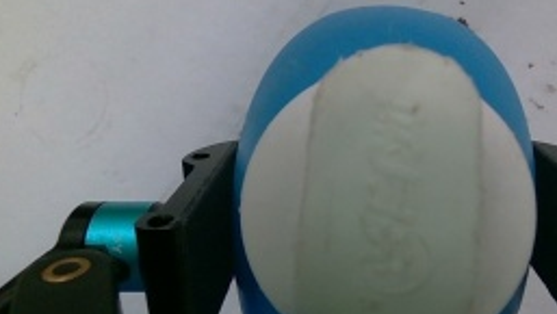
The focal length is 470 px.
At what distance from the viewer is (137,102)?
0.262m

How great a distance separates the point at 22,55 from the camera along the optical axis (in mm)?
277

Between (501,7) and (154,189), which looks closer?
(501,7)

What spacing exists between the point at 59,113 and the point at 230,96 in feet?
0.312

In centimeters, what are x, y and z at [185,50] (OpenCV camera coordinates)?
(-4.8, -5.6, 25.8)

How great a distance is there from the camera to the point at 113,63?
10.48 inches

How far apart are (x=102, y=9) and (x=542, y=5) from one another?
231 millimetres

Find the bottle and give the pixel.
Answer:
[384, 219]

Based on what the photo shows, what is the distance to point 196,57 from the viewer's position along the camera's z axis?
25.7 cm

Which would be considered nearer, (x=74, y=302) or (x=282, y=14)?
(x=74, y=302)

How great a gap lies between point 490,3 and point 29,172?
26.0 cm

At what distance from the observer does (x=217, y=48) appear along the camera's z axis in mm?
255

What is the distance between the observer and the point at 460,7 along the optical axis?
23.0 centimetres

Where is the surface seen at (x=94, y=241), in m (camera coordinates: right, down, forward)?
(-0.032, 0.015, 0.086)

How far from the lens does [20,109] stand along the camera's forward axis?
0.276 m

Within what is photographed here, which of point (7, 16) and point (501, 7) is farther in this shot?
point (7, 16)

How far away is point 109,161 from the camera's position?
0.264 m

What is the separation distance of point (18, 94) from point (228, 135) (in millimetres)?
120
